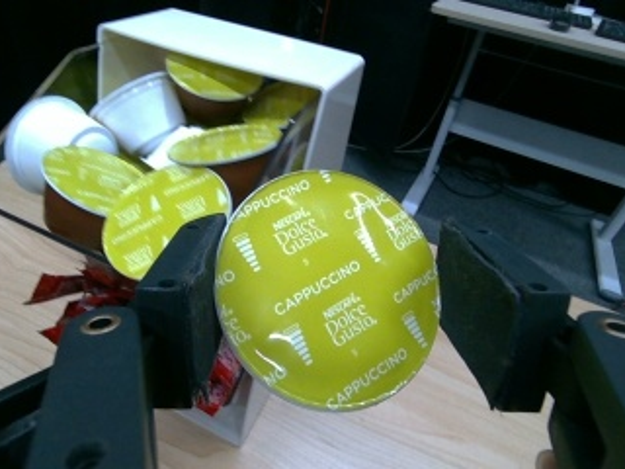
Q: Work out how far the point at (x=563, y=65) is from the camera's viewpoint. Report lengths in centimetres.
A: Measured from the camera, the point at (x=563, y=65) is 156.7 cm away.
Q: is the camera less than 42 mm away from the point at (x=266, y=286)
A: No.
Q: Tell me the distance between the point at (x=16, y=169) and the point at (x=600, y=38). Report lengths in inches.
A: From the point at (x=16, y=169) to the point at (x=600, y=38) it is 56.8 in.
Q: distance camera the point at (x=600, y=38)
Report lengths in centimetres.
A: From where the picture was taken, the point at (x=600, y=38) is about 117.8 cm away.
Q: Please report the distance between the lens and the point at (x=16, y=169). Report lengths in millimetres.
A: The point at (x=16, y=169) is at a depth of 195 mm.
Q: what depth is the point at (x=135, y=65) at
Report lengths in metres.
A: The estimated depth of the point at (x=135, y=65) from the camera is 0.256 m.
